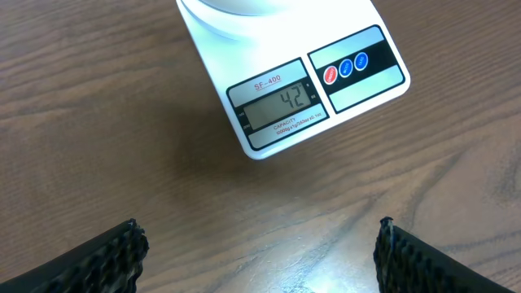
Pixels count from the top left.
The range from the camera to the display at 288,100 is 21 centimetres.
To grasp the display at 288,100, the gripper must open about 2 centimetres.
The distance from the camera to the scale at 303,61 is 22 centimetres.
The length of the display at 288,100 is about 5 centimetres.
